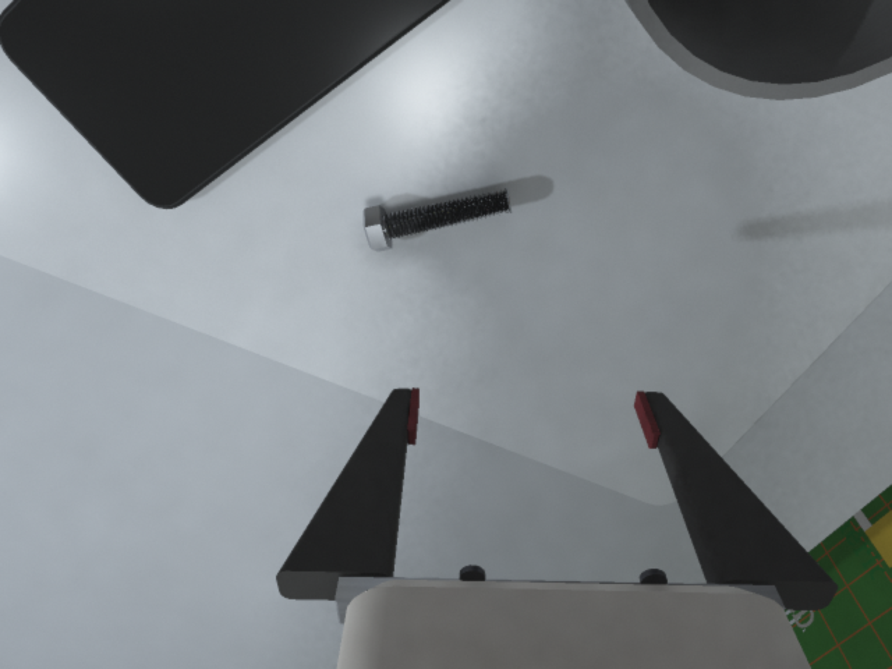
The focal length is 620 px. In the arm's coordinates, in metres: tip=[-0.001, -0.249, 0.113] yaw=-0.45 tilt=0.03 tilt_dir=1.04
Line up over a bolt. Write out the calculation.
Bolt: at (428, 218)
Spot straight below the gripper: (508, 272)
Gap right in the image ≈ -0.031 m
Gap up in the image ≈ 0.027 m
Image right, in the arm's axes = (cos(yaw), sin(yaw)) = (cos(-0.45), sin(-0.45)) = (0.900, -0.435)
Image up, in the arm's axes = (-sin(yaw), cos(yaw)) = (0.435, 0.900)
Move = gap right * image right + gap up * image up = -0.031 * (0.900, -0.435) + 0.027 * (0.435, 0.900) = (-0.016, 0.038) m
Goal = tip + move = (-0.001, -0.249) + (-0.016, 0.038) = (-0.017, -0.211) m
Length of the move = sqrt((-0.016)^2 + 0.038^2) = 0.041 m
Lined up already (within 0.02 m)? 0.041 >= 0.02, so no
